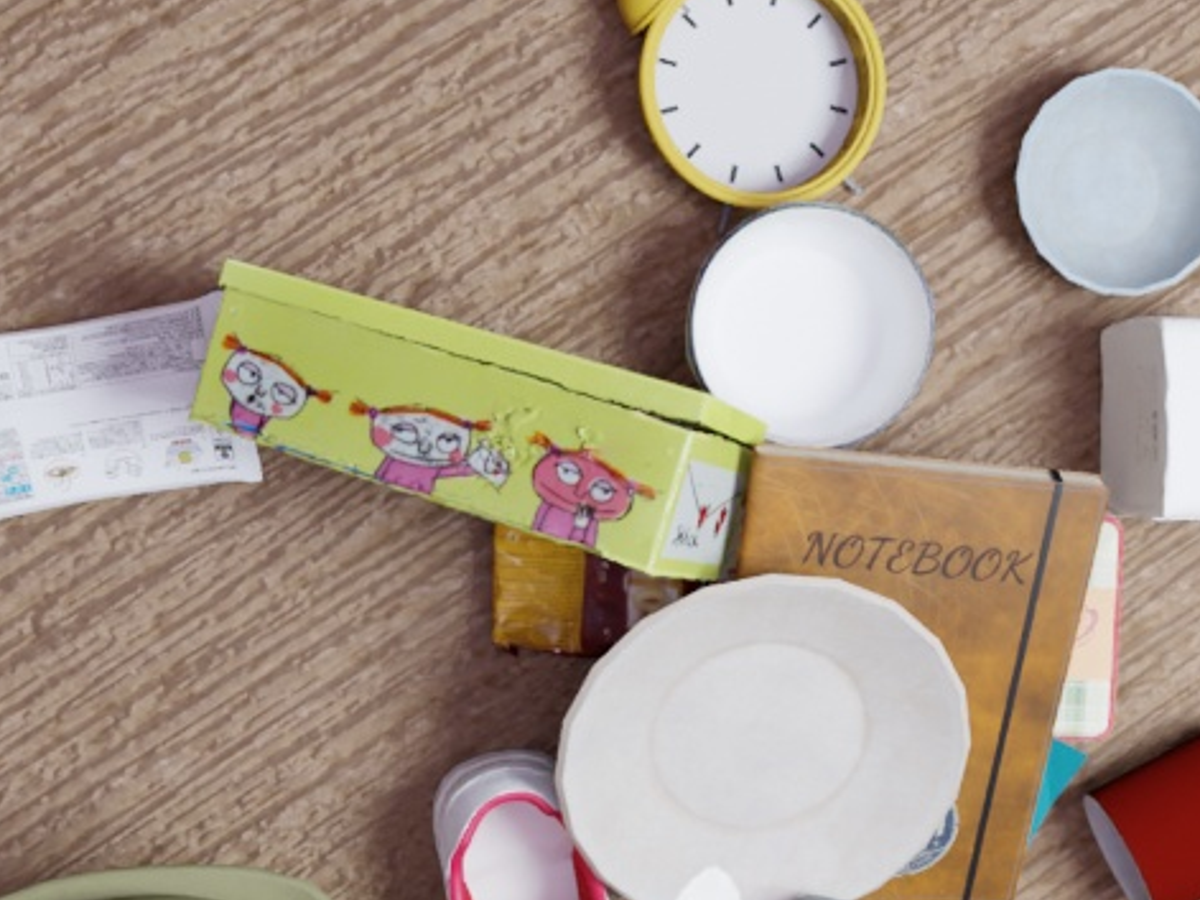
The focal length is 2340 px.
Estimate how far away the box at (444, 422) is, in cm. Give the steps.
Opposite edges: (207, 349), (740, 506)
Real span ≈ 24.2 cm
Span in the image = √((740 - 207)² + (506 - 349)²) = 556 px
Distance = focal length × real span / span in the image = 2340 × 24.2 / 556 = 101.8 cm
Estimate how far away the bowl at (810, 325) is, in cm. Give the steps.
Opposite edges: (686, 325), (933, 325)
Real span ≈ 11.6 cm
Span in the image = 933 - 686 = 247 px
Distance = focal length × real span / span in the image = 2340 × 11.6 / 247 = 109.9 cm
